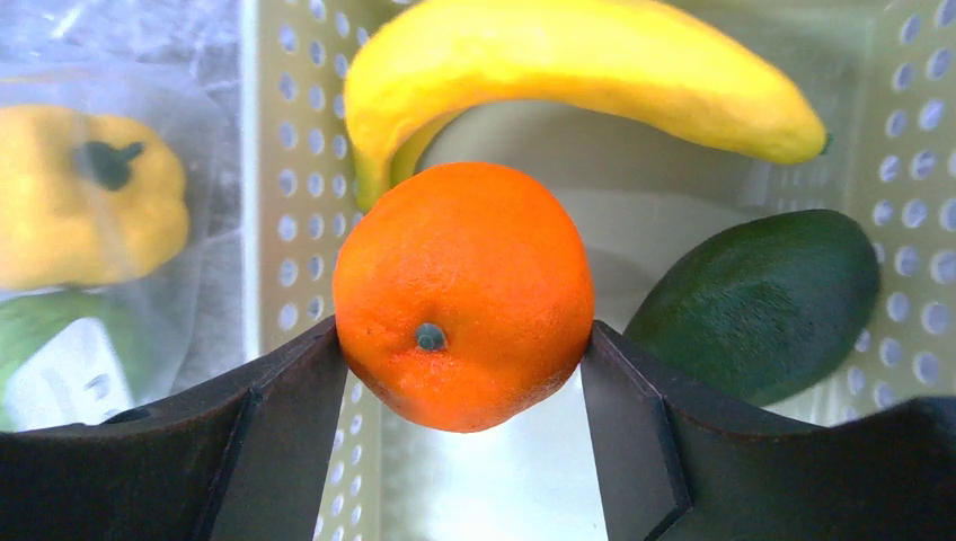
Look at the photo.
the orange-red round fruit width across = 6.8 cm
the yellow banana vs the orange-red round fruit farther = the yellow banana
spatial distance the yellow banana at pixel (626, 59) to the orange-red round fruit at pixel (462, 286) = 7.8 cm
